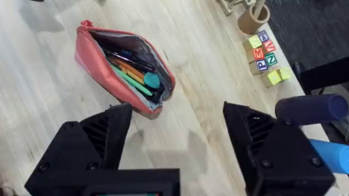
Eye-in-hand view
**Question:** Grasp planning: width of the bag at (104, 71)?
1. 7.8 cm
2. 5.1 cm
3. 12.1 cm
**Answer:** 3. 12.1 cm

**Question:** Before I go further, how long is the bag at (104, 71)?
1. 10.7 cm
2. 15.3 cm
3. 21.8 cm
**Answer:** 3. 21.8 cm

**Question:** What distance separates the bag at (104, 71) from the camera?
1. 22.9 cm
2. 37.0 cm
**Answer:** 2. 37.0 cm

